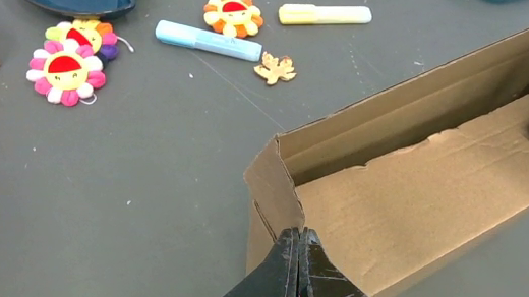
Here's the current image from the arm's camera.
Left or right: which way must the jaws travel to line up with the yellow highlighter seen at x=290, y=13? Left.
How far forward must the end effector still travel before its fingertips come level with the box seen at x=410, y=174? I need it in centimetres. 5 centimetres.
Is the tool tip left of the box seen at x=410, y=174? Yes.
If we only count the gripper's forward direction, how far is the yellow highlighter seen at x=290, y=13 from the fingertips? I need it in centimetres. 39 centimetres.
